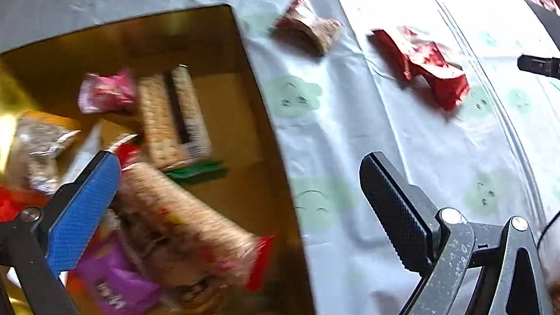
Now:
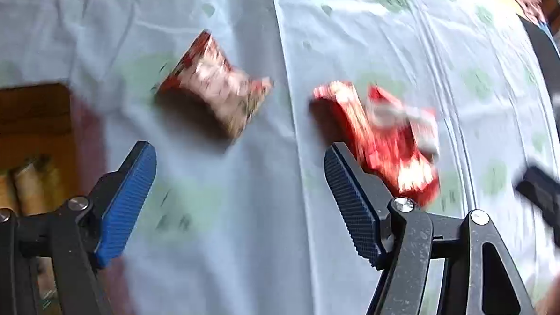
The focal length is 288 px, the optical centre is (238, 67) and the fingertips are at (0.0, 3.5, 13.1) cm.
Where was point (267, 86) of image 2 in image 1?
[339, 24]
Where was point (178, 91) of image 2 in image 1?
[287, 24]
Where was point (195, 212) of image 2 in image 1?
[306, 95]
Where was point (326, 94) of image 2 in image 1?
[377, 29]
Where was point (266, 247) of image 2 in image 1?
[358, 117]
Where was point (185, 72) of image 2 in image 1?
[290, 14]
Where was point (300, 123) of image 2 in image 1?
[364, 46]
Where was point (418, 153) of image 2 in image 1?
[447, 64]
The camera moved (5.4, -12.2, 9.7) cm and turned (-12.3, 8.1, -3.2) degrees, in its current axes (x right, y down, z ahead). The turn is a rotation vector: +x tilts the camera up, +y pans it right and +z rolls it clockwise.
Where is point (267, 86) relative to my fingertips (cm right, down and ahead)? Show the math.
Same point in image 1: (339, 24)
Lens distortion: small
Without the rotation = (339, 24) rotated by (12.3, -8.1, 3.2) degrees = (303, -34)
Parallax in y = -34 - 86 = -120 px
Pixels from centre = -34 - 67 = -101 px
Depth = (focal length * move down - pixels from centre * move ahead) / parallax = (288 * (-12.2) - (-101) * 9.7) / (-120) = (-3513.6 - (-979.7)) / (-120) = -2533.9 / (-120) = 21.1 cm
Right of the camera = (x - centre x) * depth / focal length = (267 - 238) * 21.1 / 288 = 2.1 cm
Down from the camera = (y - centre y) * depth / focal length = (86 - 67) * 21.1 / 288 = 1.4 cm
From the fingertips = (right, down, depth) - fingertips = (2.1, 1.4, 21.1) - (0.0, 3.5, 13.1) = (2.1, -2.1, 8.0) cm
Between the fingers? no
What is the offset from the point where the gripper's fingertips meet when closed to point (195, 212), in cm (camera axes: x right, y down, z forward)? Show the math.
Same point in image 1: (306, 95)
Lens distortion: too large to triangulate
Depth ≈ 16.7 cm
Right of the camera ≈ -2.8 cm
Down from the camera ≈ 9.3 cm
From the fingertips = (right, down, depth) - fingertips = (-2.8, 9.3, 16.7) - (0.0, 3.5, 13.1) = (-2.8, 5.8, 3.6) cm
Between the fingers? no
